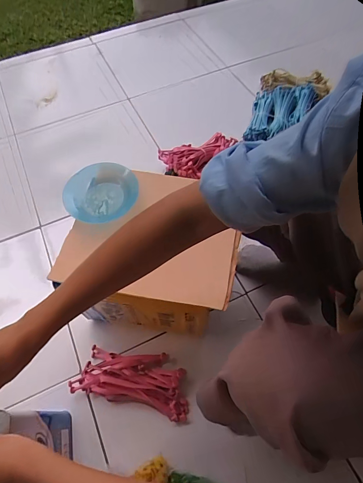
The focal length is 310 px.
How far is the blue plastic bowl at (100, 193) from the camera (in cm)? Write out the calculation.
Edge pixels: (62, 193), (139, 193)
Physical size ≈ 13.6 cm
Size in the image = 139 − 62 = 77 px
Distance = focal length × physical size / size in the image = 310 × 13.6 / 77 = 54.8 cm
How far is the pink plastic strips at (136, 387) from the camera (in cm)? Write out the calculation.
Edge pixels: (69, 381), (188, 415)
Physical size ≈ 24.7 cm
Size in the image = √((188 − 69)² + (415 − 381)²) = 124 px
Distance = focal length × physical size / size in the image = 310 × 24.7 / 124 = 61.8 cm
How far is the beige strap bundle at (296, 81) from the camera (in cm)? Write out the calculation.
Edge pixels: (260, 78), (330, 87)
Physical size ≈ 23.5 cm
Size in the image = √((330 − 260)² + (87 − 78)²) = 71 px
Distance = focal length × physical size / size in the image = 310 × 23.5 / 71 = 102.6 cm
